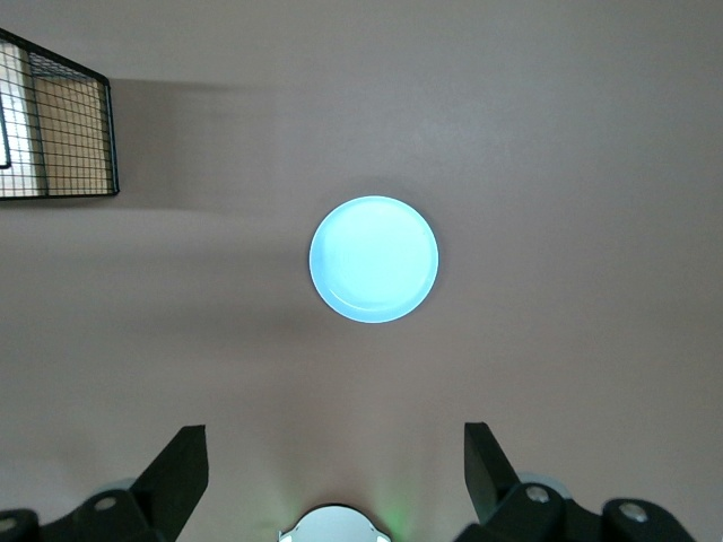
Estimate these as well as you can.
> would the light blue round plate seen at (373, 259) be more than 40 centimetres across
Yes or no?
no
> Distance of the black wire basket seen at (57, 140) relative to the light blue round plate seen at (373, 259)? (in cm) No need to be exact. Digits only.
41
